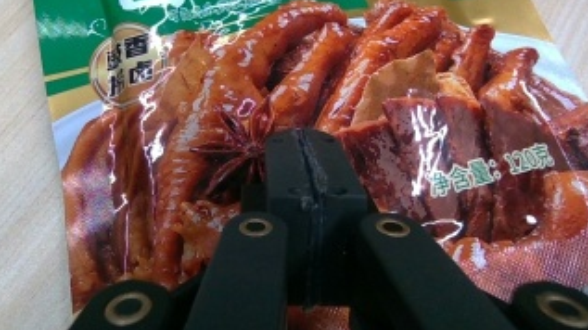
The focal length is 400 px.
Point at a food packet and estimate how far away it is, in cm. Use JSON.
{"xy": [238, 26], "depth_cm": 12.6}
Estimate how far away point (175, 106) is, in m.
0.117
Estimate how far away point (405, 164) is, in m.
0.116
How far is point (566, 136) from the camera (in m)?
0.123
